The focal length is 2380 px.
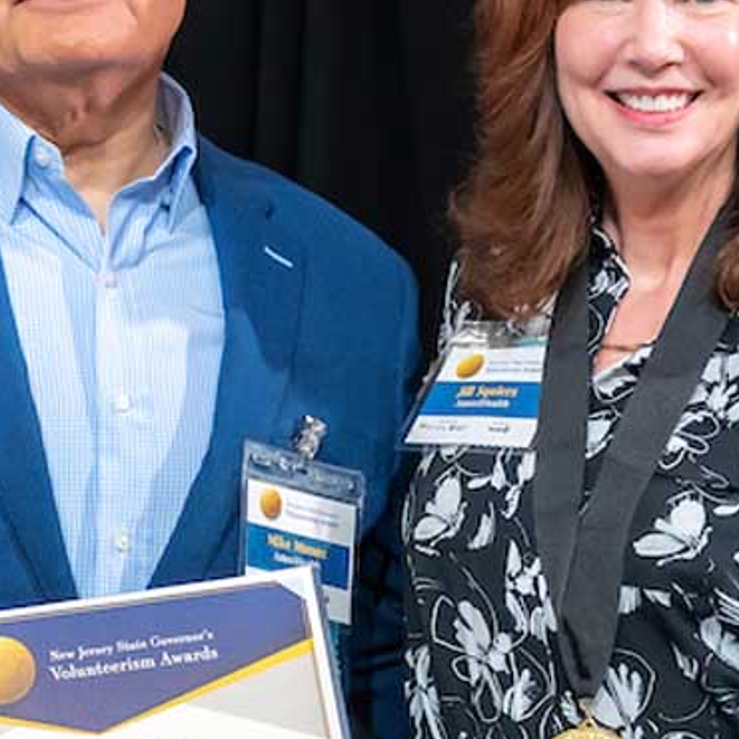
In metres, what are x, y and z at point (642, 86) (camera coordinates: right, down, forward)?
(0.24, -0.25, 2.15)

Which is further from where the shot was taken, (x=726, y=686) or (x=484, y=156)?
(x=484, y=156)

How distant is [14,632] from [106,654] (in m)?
0.08

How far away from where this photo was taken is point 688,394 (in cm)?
206

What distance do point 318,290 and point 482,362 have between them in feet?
0.77

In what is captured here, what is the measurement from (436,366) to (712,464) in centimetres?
38

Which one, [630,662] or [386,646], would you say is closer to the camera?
[630,662]

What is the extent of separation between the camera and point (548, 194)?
229 cm

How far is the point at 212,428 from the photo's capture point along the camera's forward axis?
7.27 feet

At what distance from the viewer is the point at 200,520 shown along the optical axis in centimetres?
217

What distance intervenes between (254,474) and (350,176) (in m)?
1.25

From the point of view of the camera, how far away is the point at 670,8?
2142 millimetres

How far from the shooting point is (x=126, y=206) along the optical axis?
7.61ft

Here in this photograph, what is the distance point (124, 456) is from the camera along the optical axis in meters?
2.19

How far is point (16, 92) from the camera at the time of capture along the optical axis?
2301 millimetres

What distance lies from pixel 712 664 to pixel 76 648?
531mm

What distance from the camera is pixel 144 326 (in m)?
2.26

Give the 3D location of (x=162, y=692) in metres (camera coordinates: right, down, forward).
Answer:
(-0.17, 0.27, 1.96)

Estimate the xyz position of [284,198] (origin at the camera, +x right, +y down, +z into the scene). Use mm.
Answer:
(-89, -178, 2485)

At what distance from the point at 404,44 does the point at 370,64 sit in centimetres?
7
